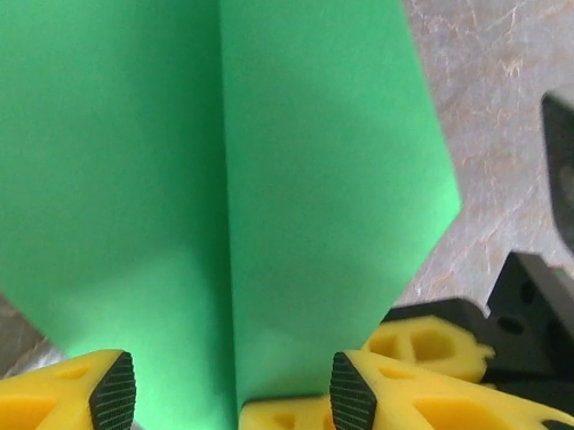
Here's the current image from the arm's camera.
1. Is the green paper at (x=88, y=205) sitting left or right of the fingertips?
left
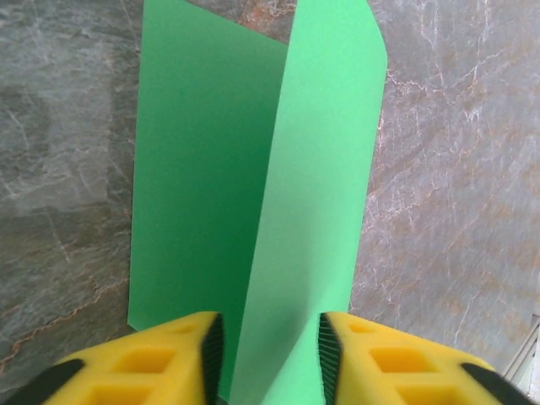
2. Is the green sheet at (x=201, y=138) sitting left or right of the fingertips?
left
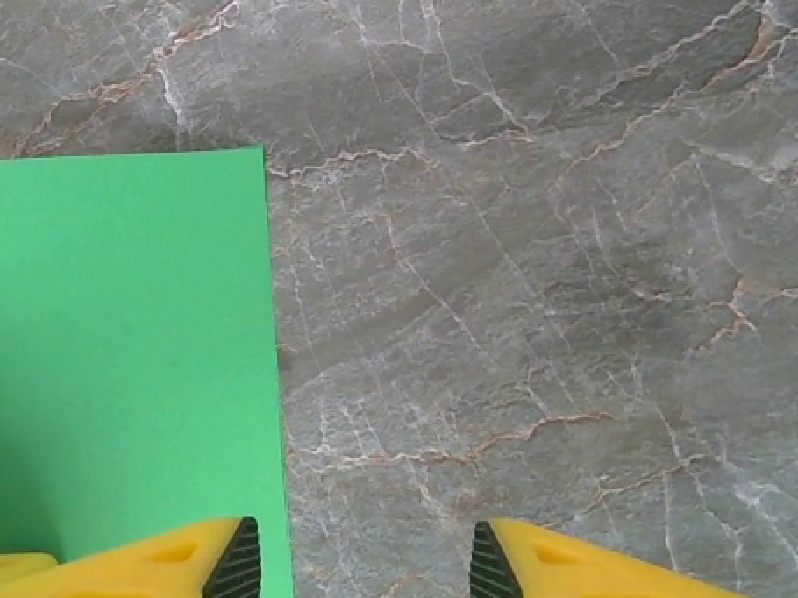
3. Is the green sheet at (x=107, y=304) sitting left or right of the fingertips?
left
